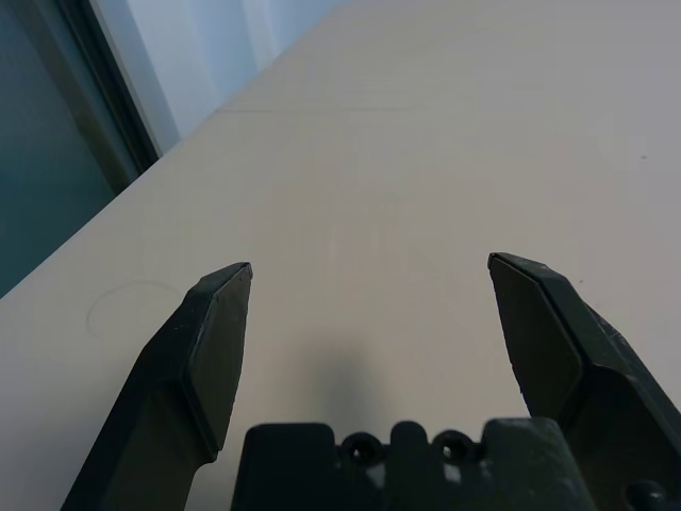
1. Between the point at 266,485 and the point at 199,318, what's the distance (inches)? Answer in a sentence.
The point at 266,485 and the point at 199,318 are 1.7 inches apart.
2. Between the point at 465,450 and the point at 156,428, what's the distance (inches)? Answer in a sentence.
The point at 465,450 and the point at 156,428 are 2.1 inches apart.
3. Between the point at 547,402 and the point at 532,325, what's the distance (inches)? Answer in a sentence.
The point at 547,402 and the point at 532,325 are 0.7 inches apart.
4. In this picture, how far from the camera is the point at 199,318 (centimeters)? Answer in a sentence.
The camera is separated from the point at 199,318 by 9.0 centimeters.
